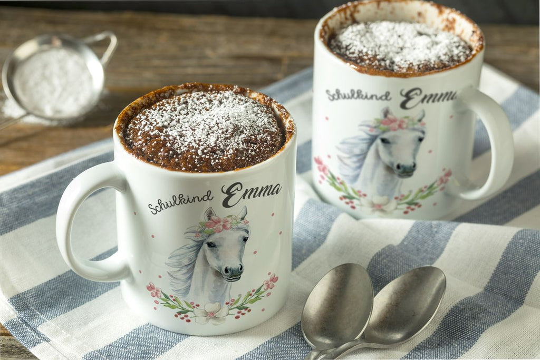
Query: Distance between the mug rim at <202, 87> and the white ceramic mug at <192, 233> please
(Unit: centimetres)
Result: about 8 centimeters
Query: Distance between the mug handle at <68, 215> and the browned cake crust at <205, 129> please
(Unit: centimetres)
Result: about 7 centimeters
Query: Distance between the surface at <440, 239> and the surface at <44, 112> please
(Unit: centimetres)
Result: about 29 centimeters
Query: Distance between the surface at <454, 229> and the surface at <412, 48> please
(Unit: centimetres)
Result: about 10 centimeters
Query: Camera-to-browned cake crust at <205, 129> range in centimetres?
Result: about 48 centimeters
